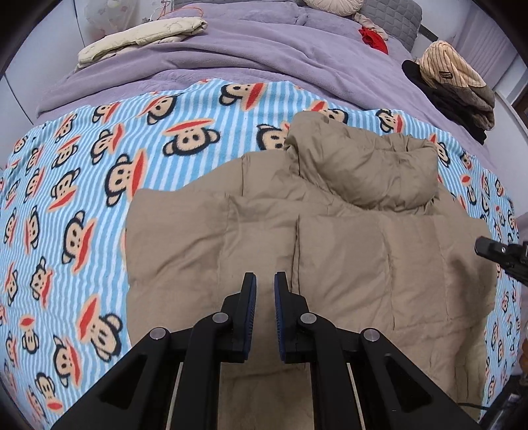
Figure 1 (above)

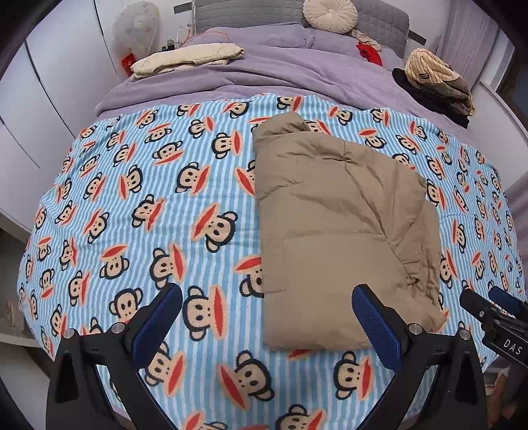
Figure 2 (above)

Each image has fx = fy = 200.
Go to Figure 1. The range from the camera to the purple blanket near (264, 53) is 326 mm.
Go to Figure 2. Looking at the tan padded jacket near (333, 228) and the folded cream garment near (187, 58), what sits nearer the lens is the tan padded jacket.
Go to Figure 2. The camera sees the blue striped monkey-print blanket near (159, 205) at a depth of 355 mm.
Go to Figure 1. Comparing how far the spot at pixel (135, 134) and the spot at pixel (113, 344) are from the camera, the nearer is the spot at pixel (113, 344).
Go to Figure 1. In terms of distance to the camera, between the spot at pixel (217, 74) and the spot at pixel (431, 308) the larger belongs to the spot at pixel (217, 74).
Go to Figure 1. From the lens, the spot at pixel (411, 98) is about 377 mm away.
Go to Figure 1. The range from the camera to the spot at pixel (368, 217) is 192 mm.
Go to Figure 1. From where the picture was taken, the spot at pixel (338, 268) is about 166 mm away.
